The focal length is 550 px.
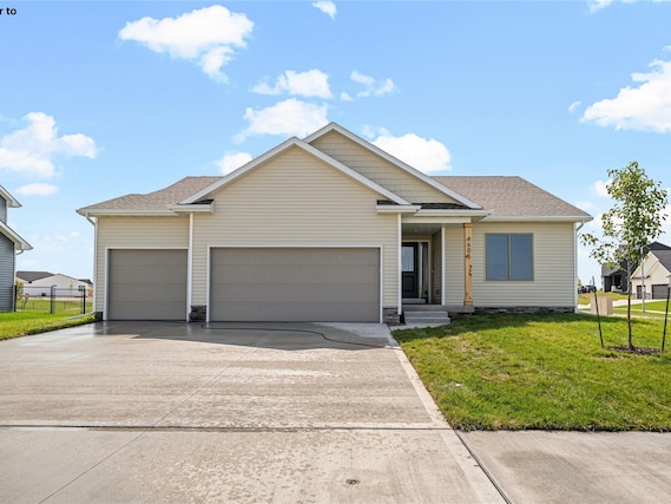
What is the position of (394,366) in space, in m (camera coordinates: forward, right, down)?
(8.96, 0.97, 1.87)

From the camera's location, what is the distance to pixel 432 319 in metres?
15.5

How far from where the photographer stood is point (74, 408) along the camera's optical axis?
21.1 ft

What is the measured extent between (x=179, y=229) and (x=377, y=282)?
623 centimetres

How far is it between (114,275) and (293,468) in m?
13.9

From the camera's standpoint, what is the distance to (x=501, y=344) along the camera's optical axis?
10.3m

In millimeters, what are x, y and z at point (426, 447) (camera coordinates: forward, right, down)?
(5008, 831, 1791)

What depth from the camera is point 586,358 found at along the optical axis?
8850 mm

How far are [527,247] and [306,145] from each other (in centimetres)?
762

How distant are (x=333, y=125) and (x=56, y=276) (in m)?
74.1

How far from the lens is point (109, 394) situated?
7081 millimetres

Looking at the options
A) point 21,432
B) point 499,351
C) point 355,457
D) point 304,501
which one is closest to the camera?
point 304,501

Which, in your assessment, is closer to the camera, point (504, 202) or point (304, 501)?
point (304, 501)

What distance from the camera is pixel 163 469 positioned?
450cm

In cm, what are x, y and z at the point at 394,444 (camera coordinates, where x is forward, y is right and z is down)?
(510, 55, 179)

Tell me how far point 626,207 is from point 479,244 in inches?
285

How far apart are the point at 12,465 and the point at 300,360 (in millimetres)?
5238

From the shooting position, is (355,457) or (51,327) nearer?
(355,457)

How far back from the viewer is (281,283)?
51.0ft

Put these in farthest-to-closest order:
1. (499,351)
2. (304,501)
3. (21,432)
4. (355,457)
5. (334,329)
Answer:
1. (334,329)
2. (499,351)
3. (21,432)
4. (355,457)
5. (304,501)

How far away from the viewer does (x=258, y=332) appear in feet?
43.9

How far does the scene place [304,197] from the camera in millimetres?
15490

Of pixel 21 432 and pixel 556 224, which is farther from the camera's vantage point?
pixel 556 224
